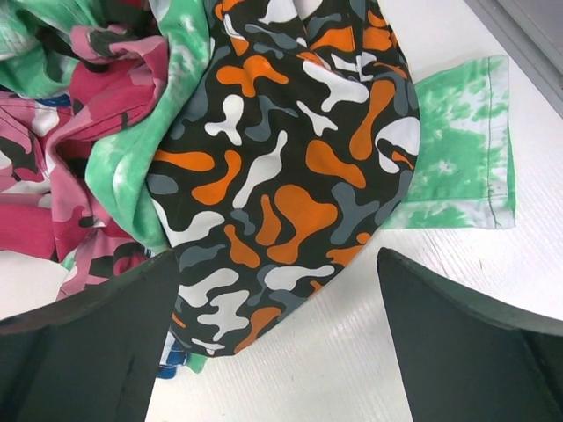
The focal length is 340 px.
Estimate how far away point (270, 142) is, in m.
0.218
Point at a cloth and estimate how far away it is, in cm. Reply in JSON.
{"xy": [462, 186], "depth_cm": 28.6}
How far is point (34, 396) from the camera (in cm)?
6.5
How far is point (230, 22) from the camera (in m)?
0.217
